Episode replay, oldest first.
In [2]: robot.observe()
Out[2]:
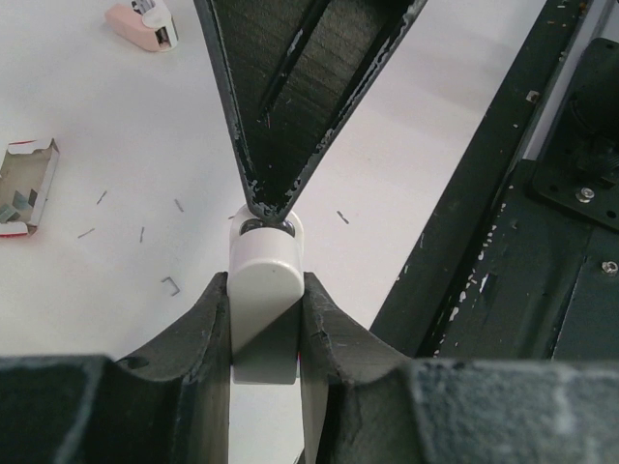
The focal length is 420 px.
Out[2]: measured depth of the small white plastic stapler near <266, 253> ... 11.3 centimeters
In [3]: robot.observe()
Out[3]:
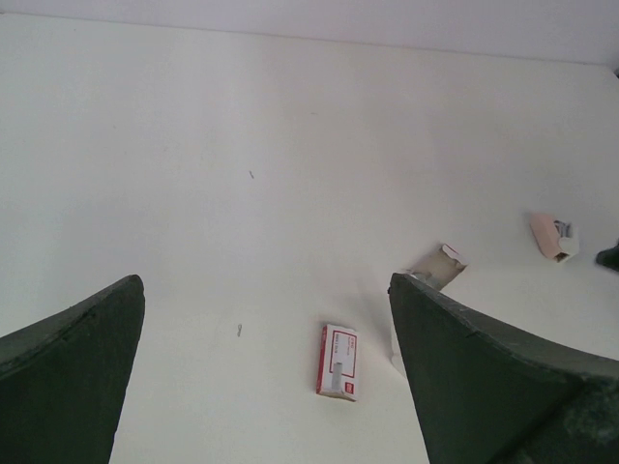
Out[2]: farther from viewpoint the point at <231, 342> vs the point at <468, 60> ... the point at <468, 60>
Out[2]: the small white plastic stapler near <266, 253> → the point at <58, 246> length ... 22.9 centimeters
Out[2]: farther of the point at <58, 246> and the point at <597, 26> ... the point at <597, 26>
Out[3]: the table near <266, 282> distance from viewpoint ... 44.9 centimeters
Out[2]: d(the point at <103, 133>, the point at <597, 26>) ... 46.5 centimeters
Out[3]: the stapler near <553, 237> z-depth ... 55.8 centimeters
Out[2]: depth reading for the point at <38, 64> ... 35.3 centimeters
